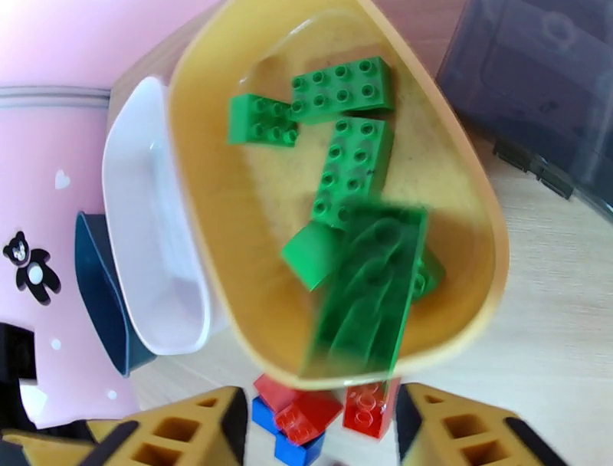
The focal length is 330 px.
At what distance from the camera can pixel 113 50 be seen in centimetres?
32.0

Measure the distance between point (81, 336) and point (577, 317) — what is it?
71.6 cm

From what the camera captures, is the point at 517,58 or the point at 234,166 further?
the point at 234,166

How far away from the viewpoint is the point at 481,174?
105mm

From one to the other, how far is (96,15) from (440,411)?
1.463ft

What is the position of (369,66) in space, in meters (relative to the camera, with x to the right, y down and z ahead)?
(0.031, -0.103, 0.168)

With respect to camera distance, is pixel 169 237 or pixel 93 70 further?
pixel 93 70

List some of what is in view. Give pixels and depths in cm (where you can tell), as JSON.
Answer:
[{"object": "yellow tray", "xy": [493, 254], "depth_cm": 10.9}, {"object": "long green brick", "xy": [368, 291]}, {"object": "dark grey organizer box", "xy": [537, 77], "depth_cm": 9.1}, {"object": "dark teal tray", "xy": [99, 306], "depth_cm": 43.4}]

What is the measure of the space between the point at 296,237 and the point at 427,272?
83 millimetres

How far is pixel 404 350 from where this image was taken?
0.458 feet

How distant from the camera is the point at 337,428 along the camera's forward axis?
9.41 inches

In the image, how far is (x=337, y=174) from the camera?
7.13 inches

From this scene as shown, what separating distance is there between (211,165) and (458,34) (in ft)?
0.60

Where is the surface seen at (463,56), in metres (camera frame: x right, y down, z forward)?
(0.062, -0.078, 0.108)

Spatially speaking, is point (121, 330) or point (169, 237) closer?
point (169, 237)

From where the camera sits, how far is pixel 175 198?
0.32 m

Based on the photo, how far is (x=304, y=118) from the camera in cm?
19.6

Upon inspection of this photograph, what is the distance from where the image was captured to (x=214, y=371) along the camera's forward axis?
1.066 feet
